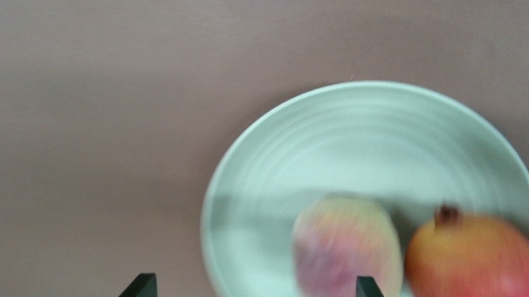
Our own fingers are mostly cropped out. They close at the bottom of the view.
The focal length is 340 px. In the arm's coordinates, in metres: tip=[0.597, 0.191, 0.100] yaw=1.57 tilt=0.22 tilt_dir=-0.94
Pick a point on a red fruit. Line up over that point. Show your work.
Red fruit: pixel (474, 272)
Where the gripper would land: (288, 208)
Offset right in the image ~ 0.111 m
Offset up in the image ~ -0.007 m
Image right, in the arm's axes = (cos(yaw), sin(yaw)) = (cos(1.57), sin(1.57)) = (0.001, 1.000)
Image up, in the arm's axes = (-sin(yaw), cos(yaw)) = (-1.000, 0.001)
Move = offset right * image right + offset up * image up = 0.111 * (0.001, 1.000) + (-0.007) * (-1.000, 0.001) = (0.007, 0.111) m
Goal = tip + move = (0.597, 0.191) + (0.007, 0.111) = (0.604, 0.302) m
Distance to move = sqrt(0.007**2 + 0.111**2) = 0.111 m
Lined up already (within 0.02 m)? 0.111 >= 0.02, so no
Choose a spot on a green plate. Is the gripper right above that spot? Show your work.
Green plate: pixel (398, 143)
Where the gripper would land: (288, 208)
Offset right in the image ~ 0.077 m
Offset up in the image ~ 0.051 m
Image right, in the arm's axes = (cos(yaw), sin(yaw)) = (cos(1.57), sin(1.57)) = (0.001, 1.000)
Image up, in the arm's axes = (-sin(yaw), cos(yaw)) = (-1.000, 0.001)
Move = offset right * image right + offset up * image up = 0.077 * (0.001, 1.000) + 0.051 * (-1.000, 0.001) = (-0.051, 0.077) m
Goal = tip + move = (0.597, 0.191) + (-0.051, 0.077) = (0.546, 0.268) m
Distance to move = sqrt((-0.051)**2 + 0.077**2) = 0.092 m
Lined up (within 0.02 m)? 0.092 >= 0.02, so no
